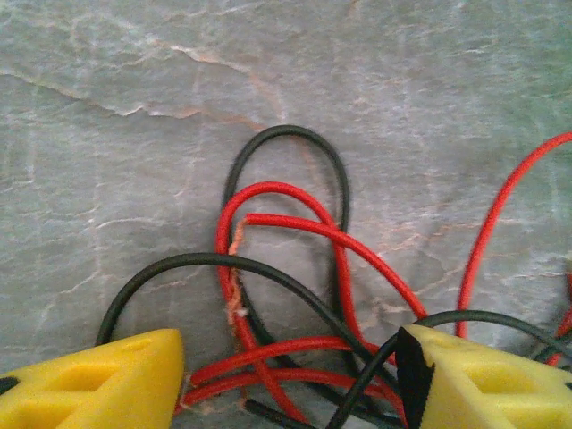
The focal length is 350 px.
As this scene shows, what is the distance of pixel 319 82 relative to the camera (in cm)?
11.7

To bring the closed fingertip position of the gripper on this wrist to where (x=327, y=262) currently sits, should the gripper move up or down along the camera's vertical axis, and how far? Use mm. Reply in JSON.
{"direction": "up", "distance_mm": 20}

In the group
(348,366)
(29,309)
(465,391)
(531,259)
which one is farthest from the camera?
(531,259)

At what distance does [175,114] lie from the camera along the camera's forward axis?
0.104 m

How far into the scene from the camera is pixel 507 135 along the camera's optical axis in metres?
0.136

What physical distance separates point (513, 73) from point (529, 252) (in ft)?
0.234

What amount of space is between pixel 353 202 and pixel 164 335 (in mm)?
70

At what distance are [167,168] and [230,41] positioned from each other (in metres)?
0.045

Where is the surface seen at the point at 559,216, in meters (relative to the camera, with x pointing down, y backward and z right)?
(0.001, -0.139, 0.111)

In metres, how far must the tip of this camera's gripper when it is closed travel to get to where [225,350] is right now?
0.020

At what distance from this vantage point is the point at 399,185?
0.121 metres

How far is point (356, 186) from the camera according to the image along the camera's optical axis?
117 millimetres

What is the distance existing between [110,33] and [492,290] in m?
0.153

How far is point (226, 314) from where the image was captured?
10.3cm

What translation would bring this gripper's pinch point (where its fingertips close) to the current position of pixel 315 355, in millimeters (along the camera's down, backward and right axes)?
(8, -15, 9)

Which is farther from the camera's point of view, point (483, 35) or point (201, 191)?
point (483, 35)

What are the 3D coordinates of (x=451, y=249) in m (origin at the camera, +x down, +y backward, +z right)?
(0.012, -0.125, 0.061)

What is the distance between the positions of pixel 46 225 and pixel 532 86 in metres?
0.180

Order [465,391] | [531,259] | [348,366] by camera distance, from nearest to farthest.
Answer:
1. [465,391]
2. [348,366]
3. [531,259]

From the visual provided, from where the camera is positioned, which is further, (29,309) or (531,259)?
(531,259)

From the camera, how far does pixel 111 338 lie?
0.310ft

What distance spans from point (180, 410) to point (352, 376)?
0.052 metres

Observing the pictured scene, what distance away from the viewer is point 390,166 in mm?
121

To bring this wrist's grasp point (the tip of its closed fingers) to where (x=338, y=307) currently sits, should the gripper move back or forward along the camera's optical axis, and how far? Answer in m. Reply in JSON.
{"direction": "forward", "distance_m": 0.018}

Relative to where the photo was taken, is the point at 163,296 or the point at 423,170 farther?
the point at 423,170

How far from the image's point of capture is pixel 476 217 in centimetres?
12.9

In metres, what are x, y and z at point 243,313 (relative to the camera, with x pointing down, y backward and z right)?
(0.028, -0.102, -0.011)
